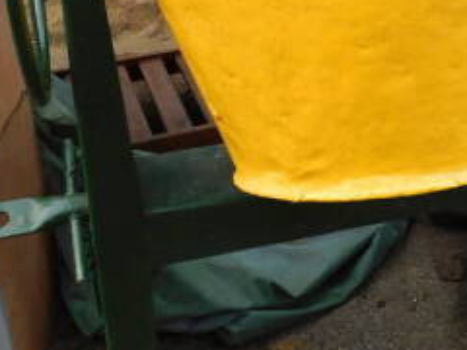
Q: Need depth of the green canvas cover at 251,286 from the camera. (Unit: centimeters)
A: I'd say 260.2 cm.
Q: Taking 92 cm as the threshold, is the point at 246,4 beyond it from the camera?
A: yes
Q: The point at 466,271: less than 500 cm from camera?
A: yes
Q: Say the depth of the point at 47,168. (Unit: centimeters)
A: Looks like 263.9 cm.
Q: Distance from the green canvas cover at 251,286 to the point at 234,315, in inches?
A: Around 2.8 in.
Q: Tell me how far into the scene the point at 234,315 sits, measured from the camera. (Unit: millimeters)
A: Its depth is about 2561 mm.
